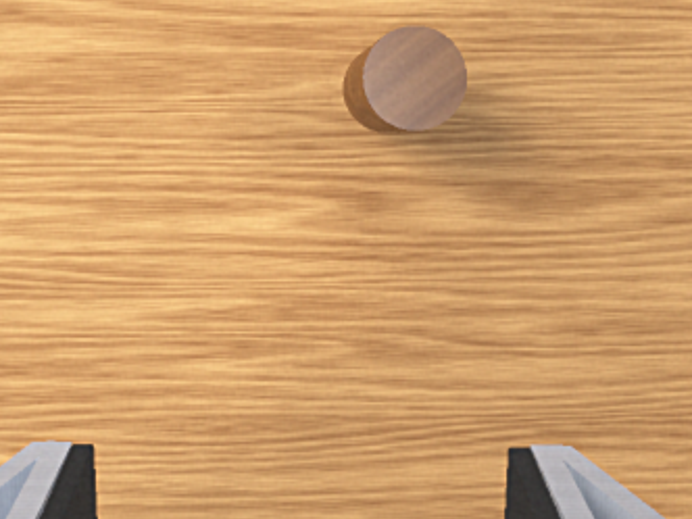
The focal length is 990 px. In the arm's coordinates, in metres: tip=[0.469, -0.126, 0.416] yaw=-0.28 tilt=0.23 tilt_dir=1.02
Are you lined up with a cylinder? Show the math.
Cylinder: at (405, 82)
Going straight down, the gripper lands at: (255, 229)
Error right in the picture ~ 0.053 m
Error up in the picture ~ 0.059 m
Picture right, in the arm's axes = (cos(yaw), sin(yaw)) = (cos(-0.28), sin(-0.28)) = (0.961, -0.276)
Picture up, in the arm's axes = (-sin(yaw), cos(yaw)) = (0.276, 0.961)
Move = error right * picture right + error up * picture up = 0.053 * (0.961, -0.276) + 0.059 * (0.276, 0.961) = (0.067, 0.042) m
Goal = tip + move = (0.469, -0.126) + (0.067, 0.042) = (0.536, -0.084) m
Distance to move = sqrt(0.067**2 + 0.042**2) = 0.079 m
Lined up (within 0.02 m)? 0.079 >= 0.02, so no
